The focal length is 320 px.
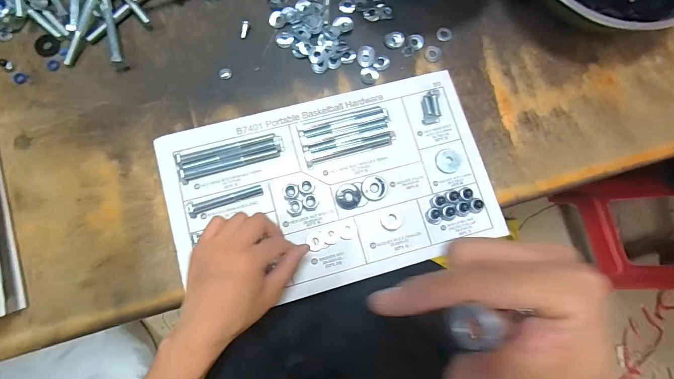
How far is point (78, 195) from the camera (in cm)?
38.0

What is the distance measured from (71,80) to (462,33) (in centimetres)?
50.9

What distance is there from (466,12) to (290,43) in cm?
24.4

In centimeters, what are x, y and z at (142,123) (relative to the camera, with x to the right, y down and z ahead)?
(-23.9, -8.0, 39.5)

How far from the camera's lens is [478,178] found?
0.399 m

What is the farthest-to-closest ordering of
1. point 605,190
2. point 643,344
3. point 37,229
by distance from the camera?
point 643,344, point 605,190, point 37,229

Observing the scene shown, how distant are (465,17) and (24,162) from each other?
1.926 feet

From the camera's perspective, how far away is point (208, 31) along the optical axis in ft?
1.378

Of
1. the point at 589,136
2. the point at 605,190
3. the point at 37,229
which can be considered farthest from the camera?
the point at 605,190

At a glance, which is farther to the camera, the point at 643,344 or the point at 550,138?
the point at 643,344

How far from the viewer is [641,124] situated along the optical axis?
1.364 ft

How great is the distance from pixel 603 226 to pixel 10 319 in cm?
133.0

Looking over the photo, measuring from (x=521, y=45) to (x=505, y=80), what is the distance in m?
0.055

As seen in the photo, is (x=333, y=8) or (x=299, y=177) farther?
(x=333, y=8)

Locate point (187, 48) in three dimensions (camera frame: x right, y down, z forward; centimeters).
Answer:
(-19.2, -18.2, 41.5)

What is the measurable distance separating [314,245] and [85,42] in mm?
386

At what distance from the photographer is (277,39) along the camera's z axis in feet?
1.374

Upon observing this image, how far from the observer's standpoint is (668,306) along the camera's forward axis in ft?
3.749

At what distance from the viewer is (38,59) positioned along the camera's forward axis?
0.406 metres

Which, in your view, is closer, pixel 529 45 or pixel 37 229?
pixel 37 229

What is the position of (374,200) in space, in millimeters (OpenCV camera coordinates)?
(46, 14, 387)

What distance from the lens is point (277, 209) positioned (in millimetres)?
383

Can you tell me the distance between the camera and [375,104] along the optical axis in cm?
41.0
